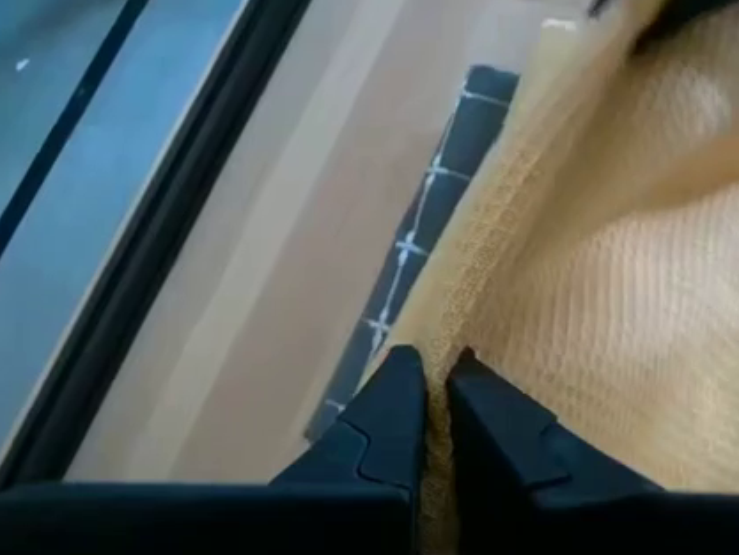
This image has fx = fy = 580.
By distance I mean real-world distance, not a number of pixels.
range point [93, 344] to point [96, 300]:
0.022m
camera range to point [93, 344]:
0.274m
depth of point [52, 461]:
0.270m
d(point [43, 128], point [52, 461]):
1.396m
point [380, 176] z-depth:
0.260m
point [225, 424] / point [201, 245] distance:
0.088m
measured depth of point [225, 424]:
0.250m
